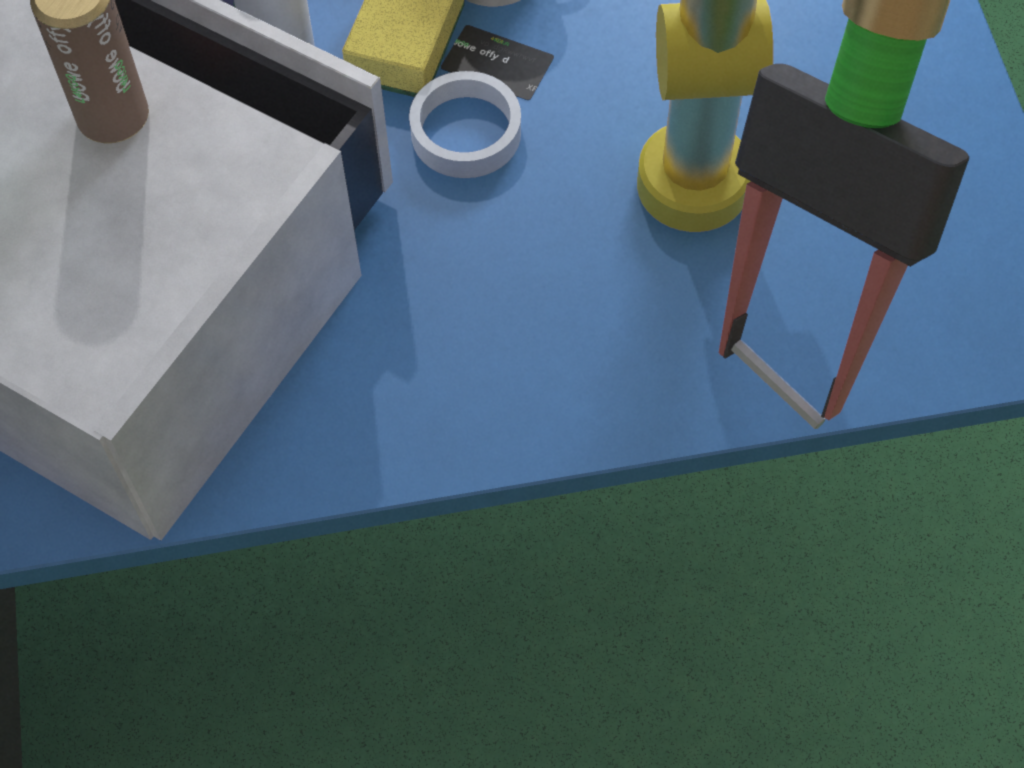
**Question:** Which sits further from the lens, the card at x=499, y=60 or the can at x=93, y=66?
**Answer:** card

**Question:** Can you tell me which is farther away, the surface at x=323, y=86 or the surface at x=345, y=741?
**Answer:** surface at x=345, y=741

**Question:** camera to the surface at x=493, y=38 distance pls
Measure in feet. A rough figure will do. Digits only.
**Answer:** 5

